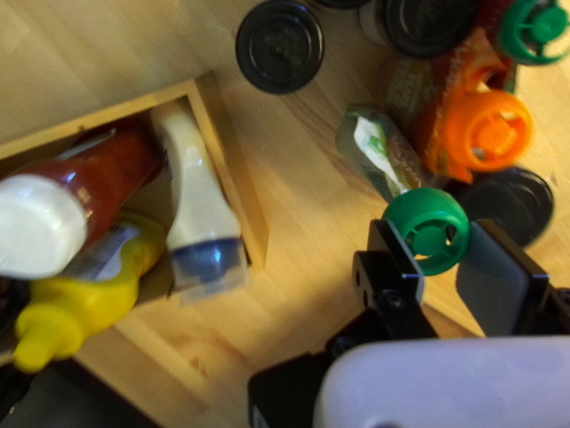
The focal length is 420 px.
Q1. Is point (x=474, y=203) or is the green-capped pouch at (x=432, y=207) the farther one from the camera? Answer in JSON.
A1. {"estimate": "point (x=474, y=203)"}

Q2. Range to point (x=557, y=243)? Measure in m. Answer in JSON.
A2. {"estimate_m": 0.37}

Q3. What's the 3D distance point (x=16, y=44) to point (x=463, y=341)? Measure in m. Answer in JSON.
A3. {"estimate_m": 0.36}

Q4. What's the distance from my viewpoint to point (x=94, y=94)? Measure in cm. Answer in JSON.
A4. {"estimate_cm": 32}

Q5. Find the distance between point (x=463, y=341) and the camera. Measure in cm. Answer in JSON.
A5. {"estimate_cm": 8}

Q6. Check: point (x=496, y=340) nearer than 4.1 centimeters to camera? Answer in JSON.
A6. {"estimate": false}

